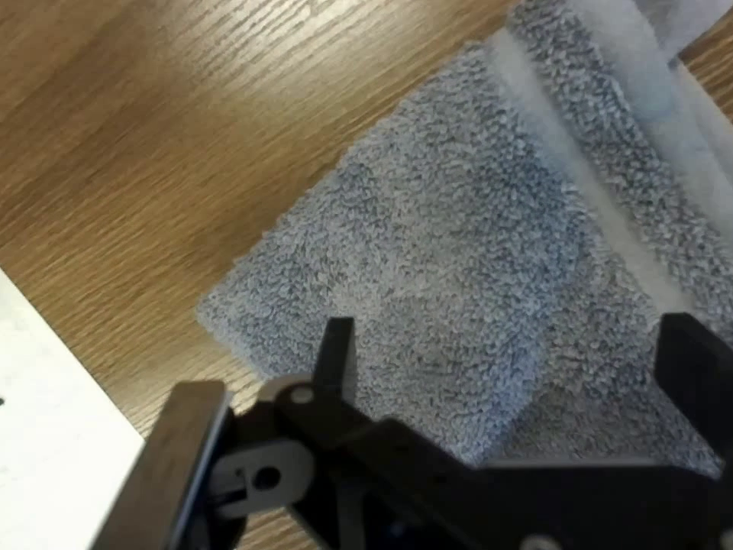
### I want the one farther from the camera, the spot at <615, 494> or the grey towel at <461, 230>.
the grey towel at <461, 230>

